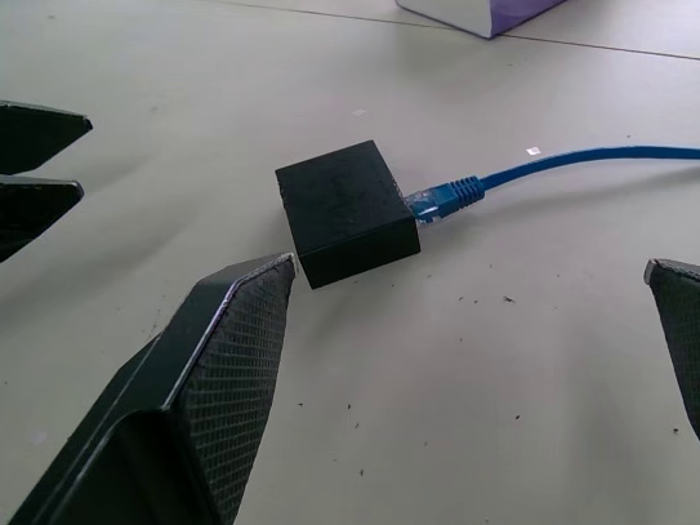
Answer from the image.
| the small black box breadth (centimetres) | 4.1 |
